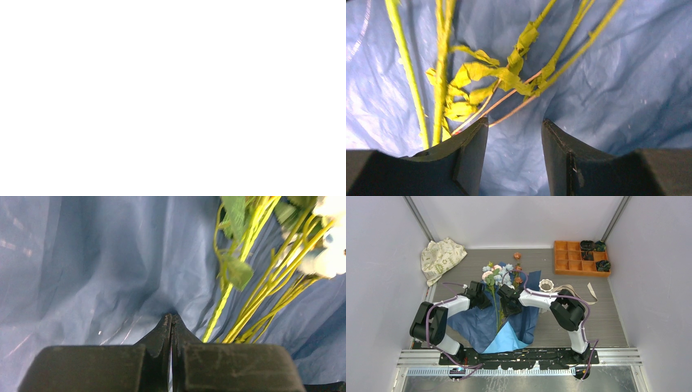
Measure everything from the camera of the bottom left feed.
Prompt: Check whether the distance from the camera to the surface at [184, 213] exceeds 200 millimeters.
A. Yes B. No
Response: B

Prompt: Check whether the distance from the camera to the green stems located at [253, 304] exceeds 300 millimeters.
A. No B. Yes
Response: A

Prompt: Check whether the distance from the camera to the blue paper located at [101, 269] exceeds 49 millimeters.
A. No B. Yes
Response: B

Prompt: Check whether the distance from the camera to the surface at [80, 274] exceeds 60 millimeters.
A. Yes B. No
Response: A

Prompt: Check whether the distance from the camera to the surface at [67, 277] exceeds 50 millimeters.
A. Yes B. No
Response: A

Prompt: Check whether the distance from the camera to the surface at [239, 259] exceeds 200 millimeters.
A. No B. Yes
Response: A

